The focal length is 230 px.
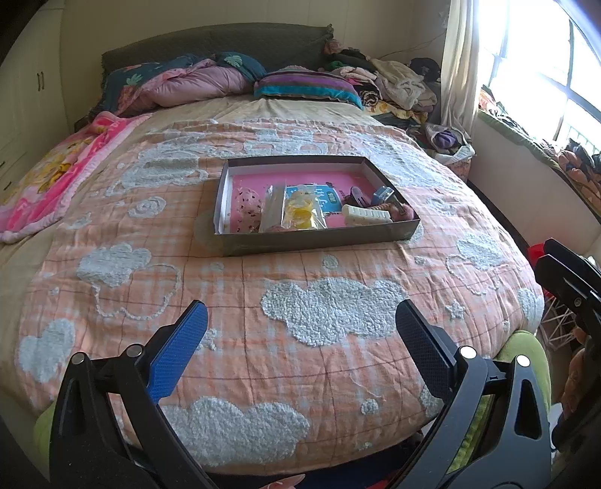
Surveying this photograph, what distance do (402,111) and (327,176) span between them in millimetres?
1566

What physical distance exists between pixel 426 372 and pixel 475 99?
2064 millimetres

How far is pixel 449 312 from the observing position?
25.8 cm

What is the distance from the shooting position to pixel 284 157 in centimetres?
45.2

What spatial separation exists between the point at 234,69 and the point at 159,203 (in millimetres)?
1134

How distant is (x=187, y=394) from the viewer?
17.1 cm

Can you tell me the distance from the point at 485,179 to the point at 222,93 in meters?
1.974

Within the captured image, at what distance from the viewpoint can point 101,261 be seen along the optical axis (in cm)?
25.7

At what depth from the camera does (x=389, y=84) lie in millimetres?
1406

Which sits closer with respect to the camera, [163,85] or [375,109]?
[163,85]

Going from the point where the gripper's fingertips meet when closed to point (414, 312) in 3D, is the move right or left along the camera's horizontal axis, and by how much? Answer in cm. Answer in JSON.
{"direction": "right", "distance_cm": 5.3}

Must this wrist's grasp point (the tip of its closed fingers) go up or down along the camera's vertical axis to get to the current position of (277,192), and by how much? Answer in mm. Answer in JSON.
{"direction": "up", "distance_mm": 103}

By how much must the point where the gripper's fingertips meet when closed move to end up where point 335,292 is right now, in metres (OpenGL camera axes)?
(0.043, -0.030, -0.145)

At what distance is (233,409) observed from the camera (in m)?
0.171

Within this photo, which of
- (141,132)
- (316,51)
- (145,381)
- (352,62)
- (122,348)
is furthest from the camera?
(316,51)

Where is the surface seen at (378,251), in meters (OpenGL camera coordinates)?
(0.115, -0.017, -0.326)

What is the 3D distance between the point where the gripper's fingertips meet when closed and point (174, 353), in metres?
0.076

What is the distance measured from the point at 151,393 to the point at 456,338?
0.323 m

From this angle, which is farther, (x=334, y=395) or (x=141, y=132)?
(x=141, y=132)

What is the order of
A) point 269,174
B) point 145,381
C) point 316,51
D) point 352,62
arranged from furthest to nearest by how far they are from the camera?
point 316,51 > point 352,62 > point 269,174 > point 145,381

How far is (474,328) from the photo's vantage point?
241 mm

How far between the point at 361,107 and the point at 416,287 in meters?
1.276

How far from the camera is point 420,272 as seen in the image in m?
0.306

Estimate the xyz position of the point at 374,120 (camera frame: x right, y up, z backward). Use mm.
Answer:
(348, 553, -937)

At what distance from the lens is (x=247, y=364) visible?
0.204 metres

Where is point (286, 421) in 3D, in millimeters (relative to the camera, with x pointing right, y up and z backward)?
(-13, -175, -172)

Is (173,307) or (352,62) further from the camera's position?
(352,62)
